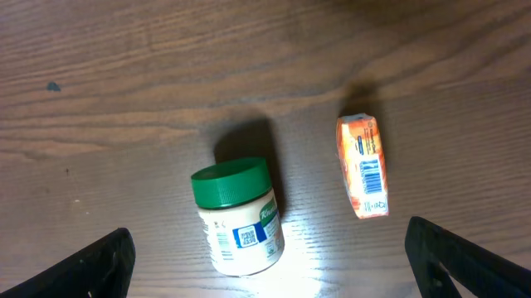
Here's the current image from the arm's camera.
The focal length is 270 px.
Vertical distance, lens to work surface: 25 centimetres
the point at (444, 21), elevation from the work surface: 0 centimetres
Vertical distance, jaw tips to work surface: 16 centimetres
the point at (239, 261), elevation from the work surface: 7 centimetres
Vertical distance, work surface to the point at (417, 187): 0 centimetres
